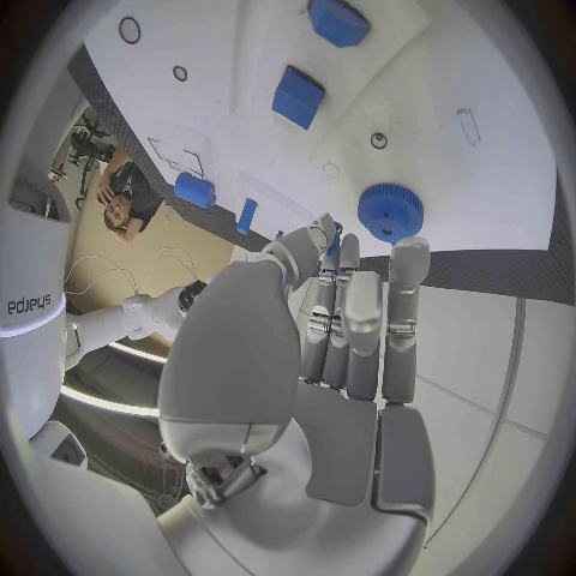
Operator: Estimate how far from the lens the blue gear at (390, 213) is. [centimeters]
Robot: 11.3
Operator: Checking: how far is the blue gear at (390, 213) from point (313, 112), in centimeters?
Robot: 8.9
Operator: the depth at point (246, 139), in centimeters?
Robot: 11.7
